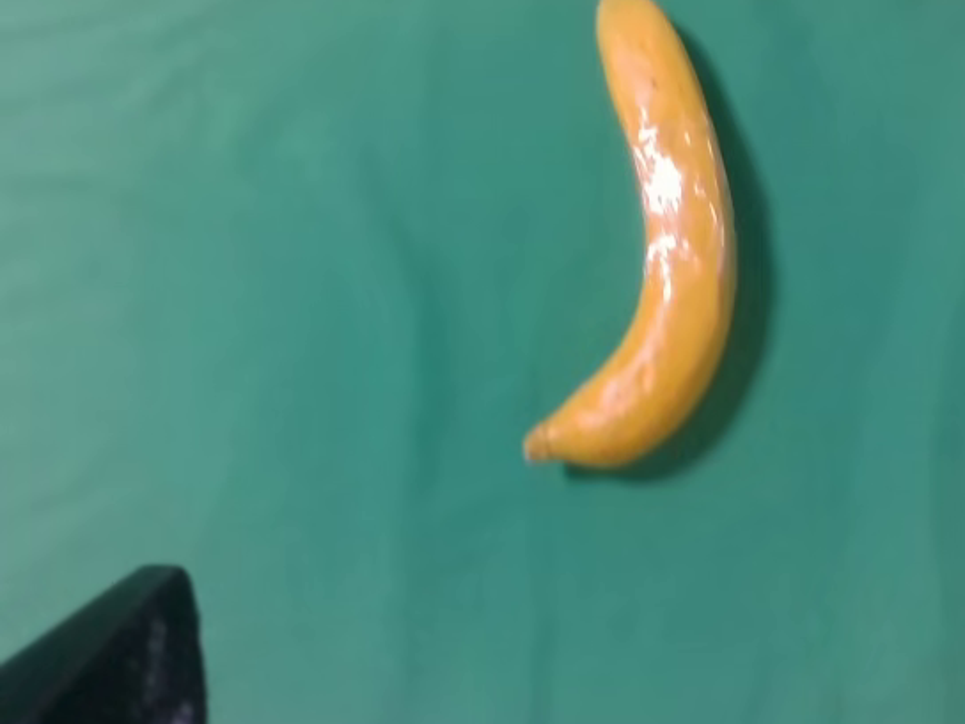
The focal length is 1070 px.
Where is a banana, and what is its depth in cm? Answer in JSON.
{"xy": [644, 391], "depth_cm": 36.5}
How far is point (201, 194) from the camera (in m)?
0.440
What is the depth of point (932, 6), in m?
0.397
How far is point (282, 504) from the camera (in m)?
0.409
